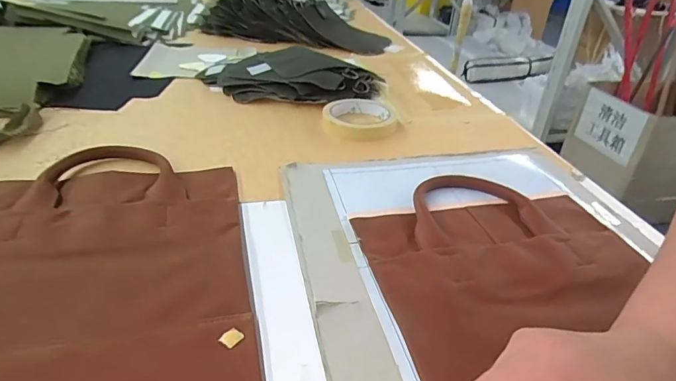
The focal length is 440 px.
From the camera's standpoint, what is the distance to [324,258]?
0.36m

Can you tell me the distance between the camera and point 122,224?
37.2 centimetres

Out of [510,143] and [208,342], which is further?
[510,143]

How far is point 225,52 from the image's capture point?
83.4 centimetres

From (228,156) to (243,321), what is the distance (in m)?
0.24

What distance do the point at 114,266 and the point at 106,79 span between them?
18.38 inches

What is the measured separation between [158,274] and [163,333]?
5.8 centimetres

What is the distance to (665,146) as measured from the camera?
5.423 ft

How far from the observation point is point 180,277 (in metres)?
0.33

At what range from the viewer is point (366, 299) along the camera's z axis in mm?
326

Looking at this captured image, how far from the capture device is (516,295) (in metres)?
0.33

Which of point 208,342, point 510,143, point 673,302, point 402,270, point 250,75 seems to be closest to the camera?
point 673,302

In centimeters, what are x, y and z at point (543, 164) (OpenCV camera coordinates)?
(24.3, -3.1, 51.8)

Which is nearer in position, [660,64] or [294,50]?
[294,50]

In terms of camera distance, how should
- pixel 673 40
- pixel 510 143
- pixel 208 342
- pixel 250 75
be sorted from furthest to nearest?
pixel 673 40 → pixel 250 75 → pixel 510 143 → pixel 208 342

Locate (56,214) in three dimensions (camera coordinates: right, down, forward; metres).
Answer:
(-0.233, 0.020, 0.375)

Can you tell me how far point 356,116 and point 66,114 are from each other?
368mm

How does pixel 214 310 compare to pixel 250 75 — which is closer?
pixel 214 310

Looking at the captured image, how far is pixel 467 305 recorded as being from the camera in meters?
0.32

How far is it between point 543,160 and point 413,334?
1.065 feet

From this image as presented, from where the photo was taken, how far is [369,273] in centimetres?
34.9

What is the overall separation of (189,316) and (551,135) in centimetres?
210.8

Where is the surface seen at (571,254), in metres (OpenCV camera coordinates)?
(0.196, 0.054, 0.366)
